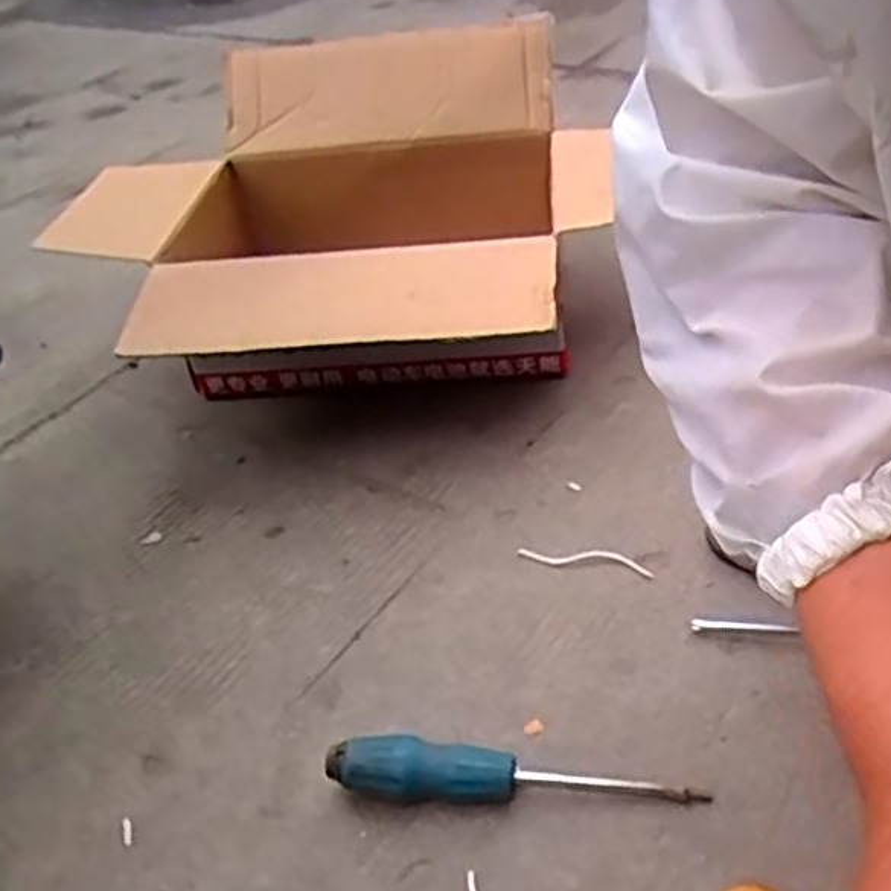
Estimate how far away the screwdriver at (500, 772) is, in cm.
47.2
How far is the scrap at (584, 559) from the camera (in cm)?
60.5
